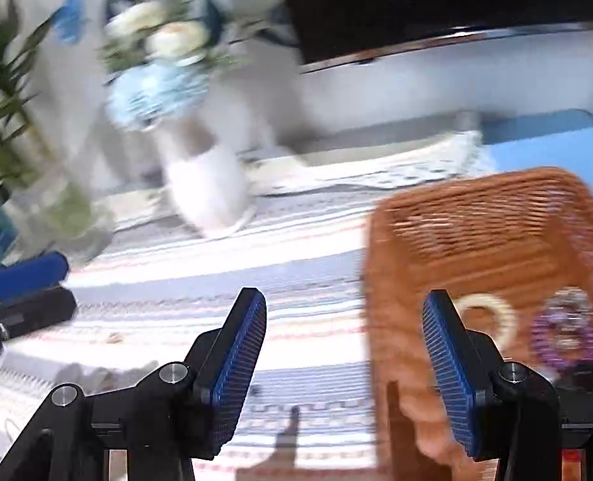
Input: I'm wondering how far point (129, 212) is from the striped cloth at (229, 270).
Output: ~25.9 cm.
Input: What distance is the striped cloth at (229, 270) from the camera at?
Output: ~43.4 cm.
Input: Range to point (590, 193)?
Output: ~25.0 cm.
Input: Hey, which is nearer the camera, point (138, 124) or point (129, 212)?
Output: Point (138, 124).
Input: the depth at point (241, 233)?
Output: ~47.5 cm.
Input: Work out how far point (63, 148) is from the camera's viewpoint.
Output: ~58.5 cm.
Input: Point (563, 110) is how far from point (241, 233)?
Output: ~47.4 cm.
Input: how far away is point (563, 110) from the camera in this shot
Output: ~43.2 cm.
